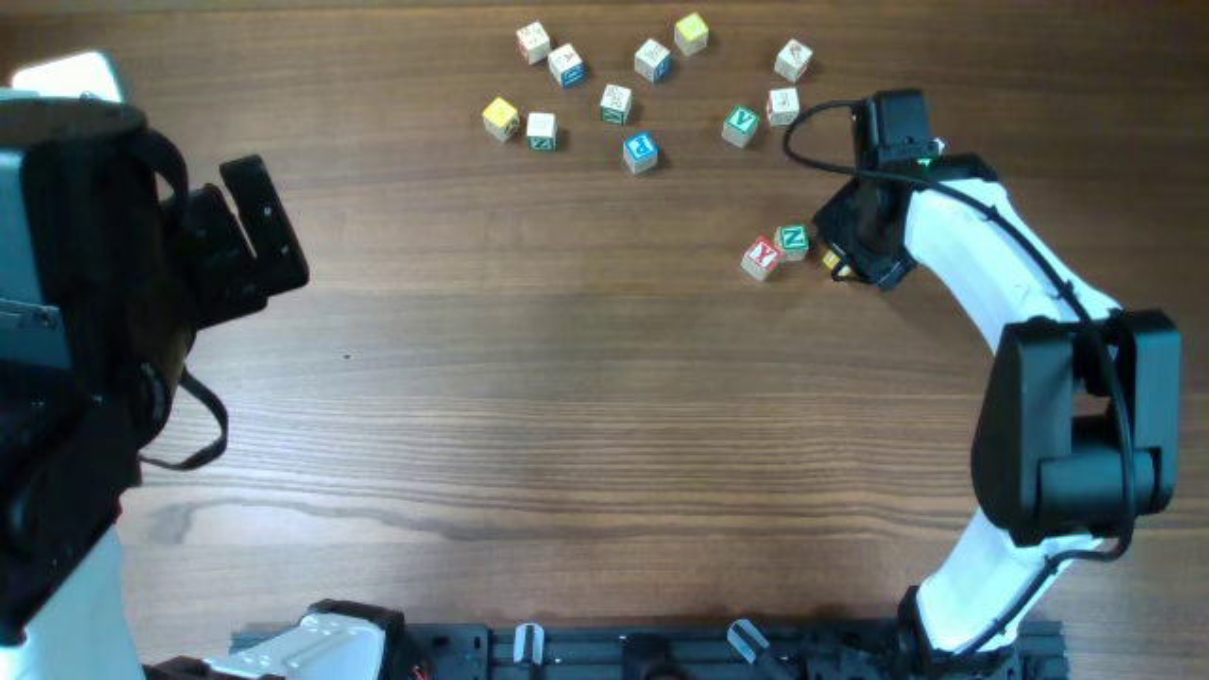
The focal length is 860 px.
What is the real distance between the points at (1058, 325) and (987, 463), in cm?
9.3
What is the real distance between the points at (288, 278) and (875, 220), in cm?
44.4
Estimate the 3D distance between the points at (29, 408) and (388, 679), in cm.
51.4
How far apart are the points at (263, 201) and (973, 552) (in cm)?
50.1
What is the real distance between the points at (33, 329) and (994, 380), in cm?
46.2
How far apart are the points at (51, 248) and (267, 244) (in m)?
0.16
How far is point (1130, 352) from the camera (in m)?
0.49
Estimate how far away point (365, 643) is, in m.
0.65
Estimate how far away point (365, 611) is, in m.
0.70
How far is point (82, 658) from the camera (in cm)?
31.0
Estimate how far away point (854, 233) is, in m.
0.79
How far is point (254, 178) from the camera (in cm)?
42.5
